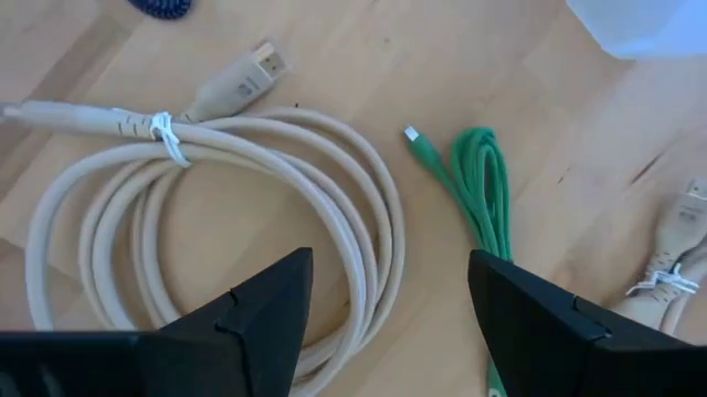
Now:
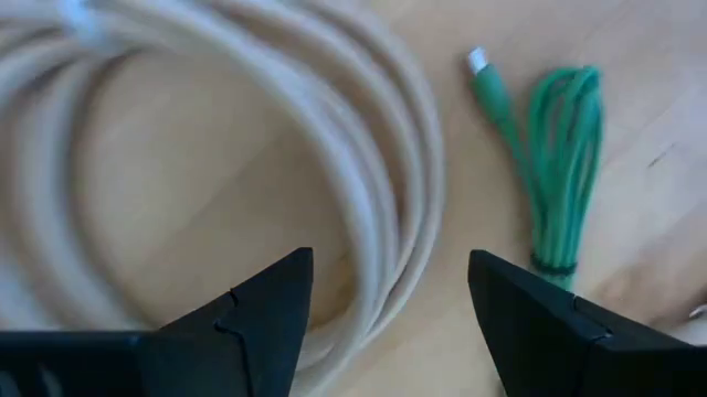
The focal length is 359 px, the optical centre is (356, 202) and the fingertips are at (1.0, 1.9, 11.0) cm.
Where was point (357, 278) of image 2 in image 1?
[349, 297]
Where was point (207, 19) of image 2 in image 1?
[239, 141]
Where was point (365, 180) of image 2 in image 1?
[342, 217]
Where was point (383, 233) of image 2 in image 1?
[364, 254]
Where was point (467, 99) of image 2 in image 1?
[409, 158]
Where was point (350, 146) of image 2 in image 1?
[330, 197]
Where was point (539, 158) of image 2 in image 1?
[466, 190]
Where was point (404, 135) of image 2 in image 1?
[368, 184]
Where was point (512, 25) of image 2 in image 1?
[430, 108]
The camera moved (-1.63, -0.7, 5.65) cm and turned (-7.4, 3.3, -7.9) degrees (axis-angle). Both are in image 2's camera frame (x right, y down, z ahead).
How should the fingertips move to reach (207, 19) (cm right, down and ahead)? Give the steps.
Same point in image 1: (239, 141)
Lens distortion: small
Corrected for the turn = (239, 141) rotated by (7.4, -3.3, 7.9) degrees = (225, 72)
Disparity in y = 72 - 19 = 53 px
Pixels from centre = 72 - 202 = -130 px
Depth = (focal length * move down - pixels from centre * move ahead) / disparity = (359 * (-0.7) - (-130) * 5.65) / 53 = (-251.3 - (-734.5)) / 53 = 483.2 / 53 = 9.1 cm
Right of the camera = (x - centre x) * depth / focal length = (207 - 356) * 9.1 / 359 = -3.8 cm
Down from the camera = (y - centre y) * depth / focal length = (19 - 202) * 9.1 / 359 = -4.6 cm
Offset = (right, down, depth) - fingertips = (-3.8, -4.6, 9.1) - (1.0, 1.9, 11.0) = (-4.8, -6.5, -1.9) cm
Between the fingers? no
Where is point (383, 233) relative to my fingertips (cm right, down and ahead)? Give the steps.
Same point in image 1: (364, 254)
Lens distortion: small
Corrected for the turn = (364, 254) rotated by (7.4, -3.3, 7.9) degrees = (339, 207)
Disparity in x = 339 - 383 = -44 px
Pixels from centre = 339 - 356 = -17 px
Depth = (focal length * move right - pixels from centre * move ahead) / disparity = (359 * (-1.63) - (-17) * 5.65) / (-44) = (-585.17 - (-96.05)) / (-44) = -489.12 / (-44) = 11.1 cm
Right of the camera = (x - centre x) * depth / focal length = (383 - 356) * 11.1 / 359 = 0.8 cm
Down from the camera = (y - centre y) * depth / focal length = (233 - 202) * 11.1 / 359 = 1.0 cm
Offset = (right, down, depth) - fingertips = (0.8, 1.0, 11.1) - (1.0, 1.9, 11.0) = (-0.2, -0.9, 0.1) cm
Between the fingers? yes
